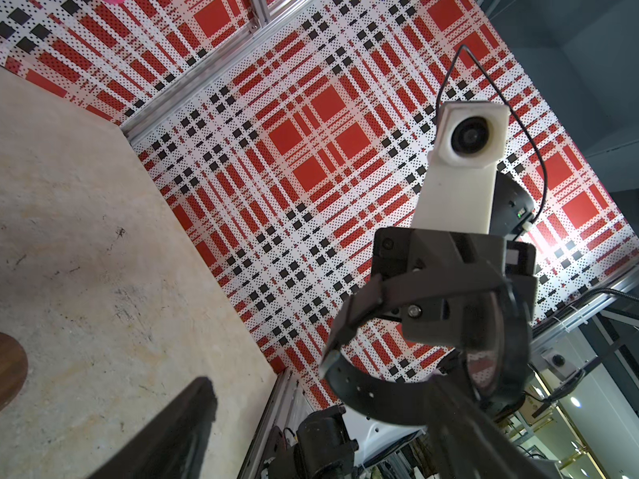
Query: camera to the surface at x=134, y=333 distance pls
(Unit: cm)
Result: About 36.7 centimetres.
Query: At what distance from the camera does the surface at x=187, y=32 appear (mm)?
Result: About 625 millimetres.
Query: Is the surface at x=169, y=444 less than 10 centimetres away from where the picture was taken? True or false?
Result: True.
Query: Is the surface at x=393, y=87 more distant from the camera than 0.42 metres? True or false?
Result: True.
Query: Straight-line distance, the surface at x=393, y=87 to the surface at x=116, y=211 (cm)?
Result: About 69.8 centimetres.
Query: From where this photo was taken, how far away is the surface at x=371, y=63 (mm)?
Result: About 727 millimetres.
